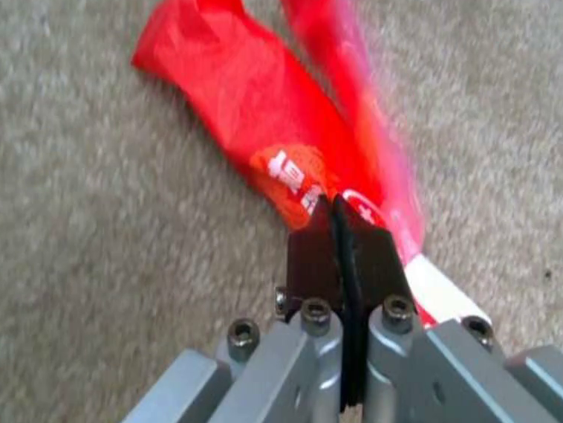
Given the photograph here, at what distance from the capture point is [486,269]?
0.18m

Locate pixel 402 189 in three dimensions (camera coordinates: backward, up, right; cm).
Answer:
(-15.6, 0.7, 5.4)

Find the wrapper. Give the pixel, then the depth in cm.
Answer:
(271,133), 14.6 cm

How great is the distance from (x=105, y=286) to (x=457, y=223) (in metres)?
0.17

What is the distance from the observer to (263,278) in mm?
150

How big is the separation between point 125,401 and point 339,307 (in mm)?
79

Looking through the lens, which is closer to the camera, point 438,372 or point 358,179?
point 438,372

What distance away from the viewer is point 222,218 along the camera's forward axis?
0.506ft

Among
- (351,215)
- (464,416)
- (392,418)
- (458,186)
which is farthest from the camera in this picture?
(458,186)

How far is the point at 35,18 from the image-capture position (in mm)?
165

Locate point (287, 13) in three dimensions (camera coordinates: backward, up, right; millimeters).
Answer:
(-201, 82, 4)

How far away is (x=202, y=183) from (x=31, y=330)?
0.07m

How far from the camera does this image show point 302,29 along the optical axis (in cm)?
19.2

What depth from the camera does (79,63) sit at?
0.534 feet

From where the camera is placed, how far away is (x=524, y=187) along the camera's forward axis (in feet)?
0.69

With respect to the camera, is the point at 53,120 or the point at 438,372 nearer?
the point at 438,372

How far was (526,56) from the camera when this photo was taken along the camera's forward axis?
253mm
